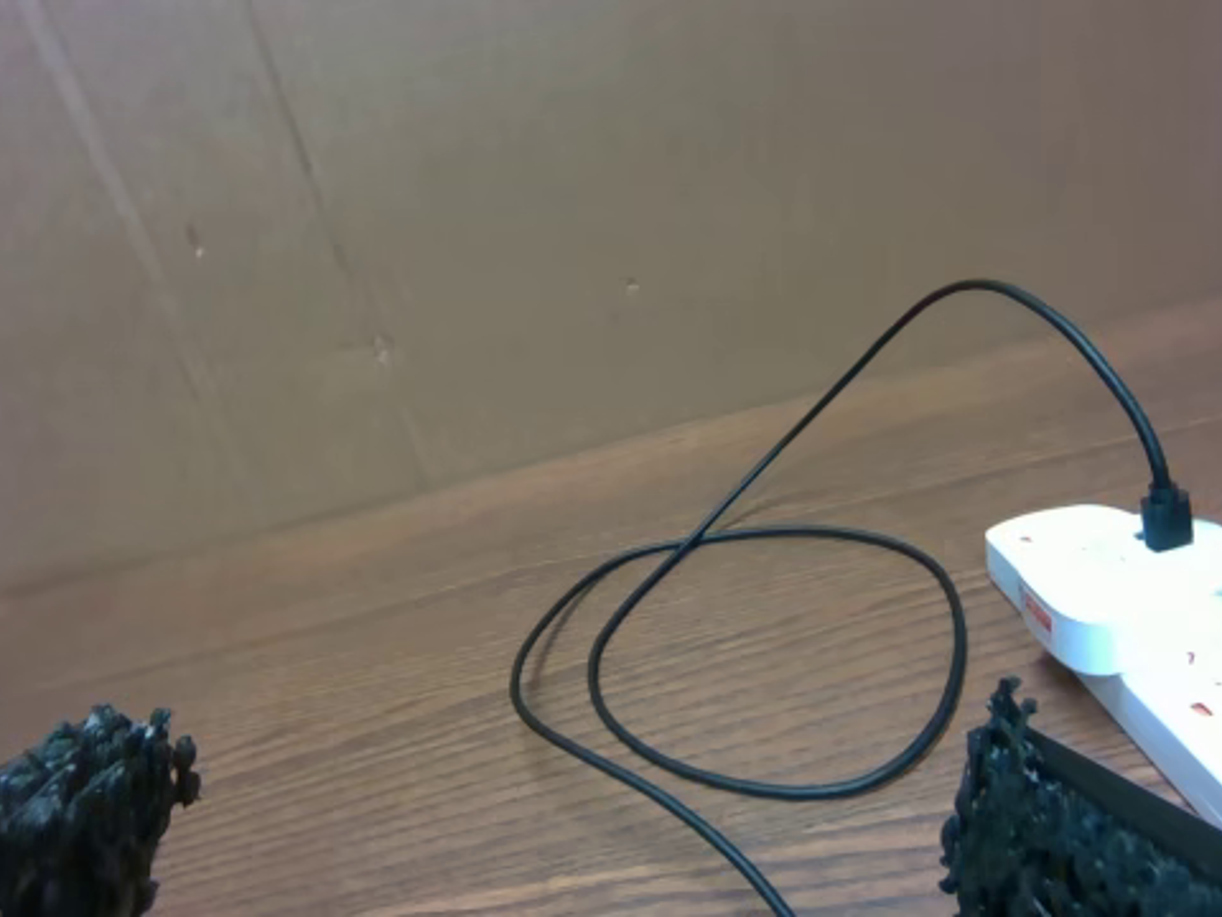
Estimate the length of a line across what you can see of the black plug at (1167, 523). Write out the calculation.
Actual size: about 2.4 cm
Edge pixels: (1167, 485), (1167, 548)
Size in pixels = 548 - 485 = 63 px
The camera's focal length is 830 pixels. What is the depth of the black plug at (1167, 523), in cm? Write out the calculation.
Depth = focal length * actual size / size in pixels = 830 * 2.4 / 63 = 31.6 cm
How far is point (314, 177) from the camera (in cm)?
56.9
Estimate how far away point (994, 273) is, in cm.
58.6
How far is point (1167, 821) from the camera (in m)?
0.067
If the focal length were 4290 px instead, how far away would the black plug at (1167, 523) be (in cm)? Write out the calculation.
Depth = focal length * actual size / size in pixels = 4290 * 2.4 / 63 = 163.4 cm
